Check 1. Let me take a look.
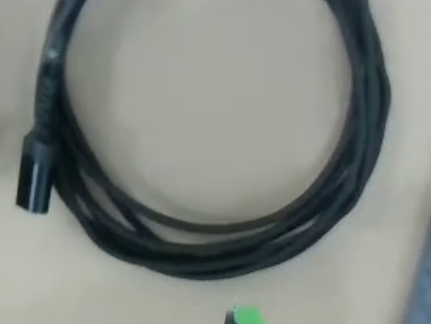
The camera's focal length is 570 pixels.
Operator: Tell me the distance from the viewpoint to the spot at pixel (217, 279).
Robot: Approx. 270 millimeters
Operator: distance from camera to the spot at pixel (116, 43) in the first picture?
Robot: Approx. 241 millimeters
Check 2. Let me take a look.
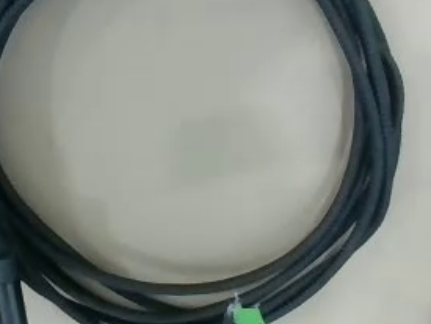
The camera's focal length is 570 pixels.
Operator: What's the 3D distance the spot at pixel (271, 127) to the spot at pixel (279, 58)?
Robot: Approx. 25 millimeters
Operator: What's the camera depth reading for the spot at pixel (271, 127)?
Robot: Approx. 203 millimeters
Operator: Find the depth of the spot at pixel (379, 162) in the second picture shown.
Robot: Approx. 197 millimeters
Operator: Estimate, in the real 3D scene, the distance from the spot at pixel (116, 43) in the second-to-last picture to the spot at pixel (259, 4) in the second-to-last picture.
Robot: Approx. 64 millimeters
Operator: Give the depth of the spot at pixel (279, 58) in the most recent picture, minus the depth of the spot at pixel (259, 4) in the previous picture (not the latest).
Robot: -48 millimeters
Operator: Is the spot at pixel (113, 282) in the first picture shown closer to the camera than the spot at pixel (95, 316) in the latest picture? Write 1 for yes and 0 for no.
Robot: 0
